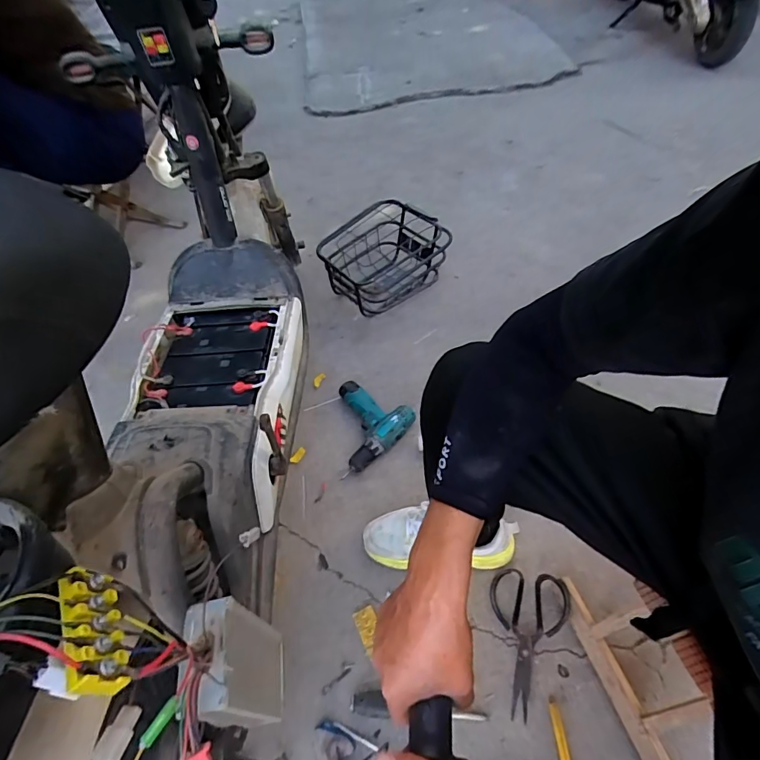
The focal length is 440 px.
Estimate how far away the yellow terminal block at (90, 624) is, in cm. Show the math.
Edge pixels: (92, 571), (96, 696)
Physical size: about 8.1 cm
Apparent size = sqrt((96 - 92)^2 + (696 - 571)^2) = 125 px
Distance = focal length * physical size / apparent size = 440 * 8.1 / 125 = 28.5 cm
